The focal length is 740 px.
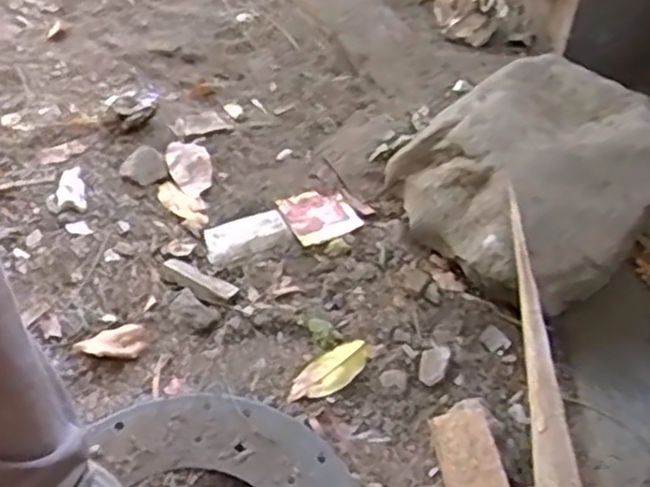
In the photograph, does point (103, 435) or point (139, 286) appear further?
point (139, 286)

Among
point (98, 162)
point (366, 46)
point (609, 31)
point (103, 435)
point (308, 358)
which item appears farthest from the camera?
point (366, 46)

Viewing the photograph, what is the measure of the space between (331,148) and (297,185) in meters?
0.084

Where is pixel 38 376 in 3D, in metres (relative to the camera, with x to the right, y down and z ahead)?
(-0.224, 0.105, 0.569)

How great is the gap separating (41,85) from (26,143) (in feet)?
0.507

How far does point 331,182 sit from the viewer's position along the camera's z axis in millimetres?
1029

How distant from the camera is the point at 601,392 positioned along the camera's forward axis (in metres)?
0.757

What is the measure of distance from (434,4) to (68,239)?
727mm

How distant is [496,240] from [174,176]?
48.1 cm

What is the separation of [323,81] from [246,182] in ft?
0.836

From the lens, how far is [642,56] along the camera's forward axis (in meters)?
0.911

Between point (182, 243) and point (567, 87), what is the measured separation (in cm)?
51.3

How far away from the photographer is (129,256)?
3.058 ft

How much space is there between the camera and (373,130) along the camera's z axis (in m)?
1.086

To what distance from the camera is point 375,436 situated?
0.762m

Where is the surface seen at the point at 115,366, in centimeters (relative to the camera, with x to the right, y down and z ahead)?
(-23.7, 14.0, 82.8)

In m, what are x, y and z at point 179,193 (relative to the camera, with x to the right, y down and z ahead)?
(-0.202, -0.070, 1.015)

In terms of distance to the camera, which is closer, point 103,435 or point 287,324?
point 103,435

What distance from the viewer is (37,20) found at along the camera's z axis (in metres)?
1.364

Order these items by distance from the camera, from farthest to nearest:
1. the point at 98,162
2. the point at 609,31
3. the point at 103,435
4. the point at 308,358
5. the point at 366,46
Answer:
1. the point at 366,46
2. the point at 98,162
3. the point at 609,31
4. the point at 308,358
5. the point at 103,435

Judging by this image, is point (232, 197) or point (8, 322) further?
point (232, 197)

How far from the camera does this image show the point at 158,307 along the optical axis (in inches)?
34.78

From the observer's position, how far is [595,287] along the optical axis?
77.4 centimetres
